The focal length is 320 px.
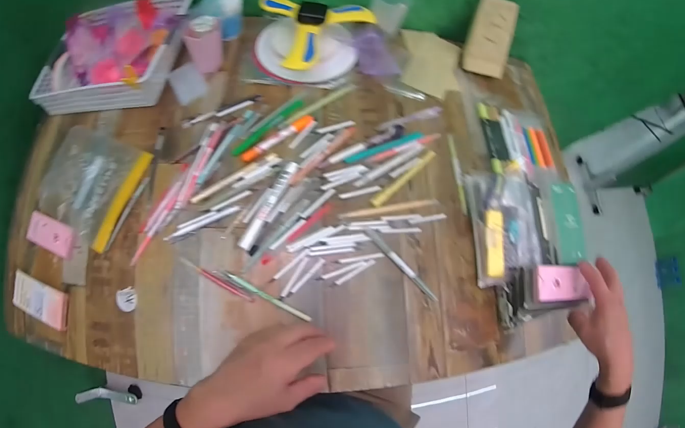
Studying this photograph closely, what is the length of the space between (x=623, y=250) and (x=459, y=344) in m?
1.904

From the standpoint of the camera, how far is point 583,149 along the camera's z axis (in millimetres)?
1649

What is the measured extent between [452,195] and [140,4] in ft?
2.393

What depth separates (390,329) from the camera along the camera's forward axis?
0.422m

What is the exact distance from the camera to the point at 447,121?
0.541 meters

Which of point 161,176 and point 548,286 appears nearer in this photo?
point 548,286

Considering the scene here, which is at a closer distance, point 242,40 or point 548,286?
point 548,286

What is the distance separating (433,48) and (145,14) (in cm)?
61.8

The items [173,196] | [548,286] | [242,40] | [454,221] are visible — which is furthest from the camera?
[242,40]

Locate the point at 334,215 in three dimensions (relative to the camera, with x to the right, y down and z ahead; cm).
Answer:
(-1.1, 0.2, 45.8)

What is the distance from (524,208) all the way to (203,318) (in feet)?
1.694

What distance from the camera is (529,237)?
442mm

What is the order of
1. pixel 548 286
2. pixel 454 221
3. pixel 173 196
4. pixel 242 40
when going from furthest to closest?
1. pixel 242 40
2. pixel 454 221
3. pixel 173 196
4. pixel 548 286

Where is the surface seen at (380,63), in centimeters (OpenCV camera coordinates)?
(6.8, -29.1, 55.6)

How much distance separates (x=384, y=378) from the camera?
39.4 cm

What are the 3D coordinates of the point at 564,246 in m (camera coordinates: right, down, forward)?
(0.361, 0.057, 0.420)

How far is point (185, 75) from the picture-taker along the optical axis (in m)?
0.483

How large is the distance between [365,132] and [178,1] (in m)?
0.481

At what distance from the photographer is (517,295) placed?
1.309ft

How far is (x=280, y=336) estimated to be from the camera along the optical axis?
315 mm

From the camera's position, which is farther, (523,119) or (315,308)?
(523,119)

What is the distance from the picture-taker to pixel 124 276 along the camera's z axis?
382 millimetres

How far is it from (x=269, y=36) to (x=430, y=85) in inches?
13.01
